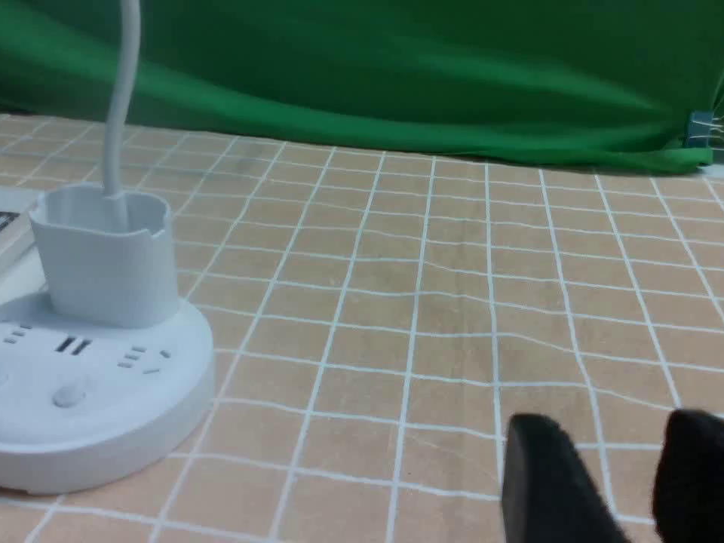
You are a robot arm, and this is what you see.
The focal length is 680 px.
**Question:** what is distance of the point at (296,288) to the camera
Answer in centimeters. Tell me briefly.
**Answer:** The point at (296,288) is at a depth of 44.9 centimeters.

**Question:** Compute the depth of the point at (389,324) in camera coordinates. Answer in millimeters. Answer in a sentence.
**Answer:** The point at (389,324) appears at a camera distance of 418 millimeters.

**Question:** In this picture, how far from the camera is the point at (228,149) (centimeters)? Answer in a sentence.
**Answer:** Along the camera's viewing axis, the point at (228,149) is 64.6 centimeters out.

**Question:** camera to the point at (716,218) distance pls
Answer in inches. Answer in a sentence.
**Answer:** From where the picture was taken, the point at (716,218) is about 22.0 inches away.

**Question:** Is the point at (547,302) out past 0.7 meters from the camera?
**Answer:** no

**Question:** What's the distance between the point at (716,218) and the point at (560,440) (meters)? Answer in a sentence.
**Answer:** The actual distance between the point at (716,218) and the point at (560,440) is close to 0.532 meters.

